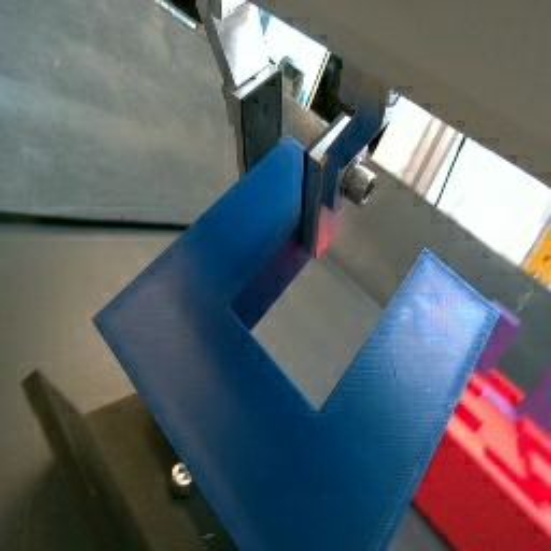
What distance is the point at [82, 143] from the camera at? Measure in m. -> 0.29m
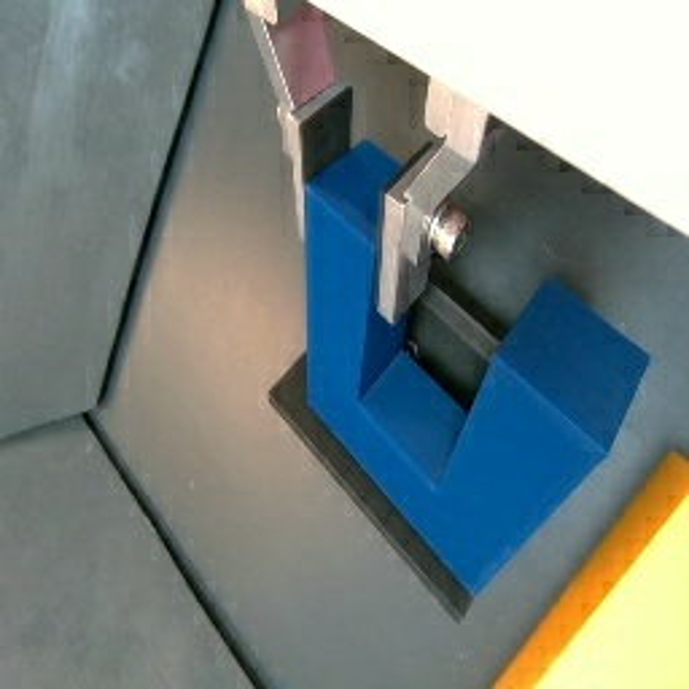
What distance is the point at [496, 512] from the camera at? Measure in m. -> 0.13m
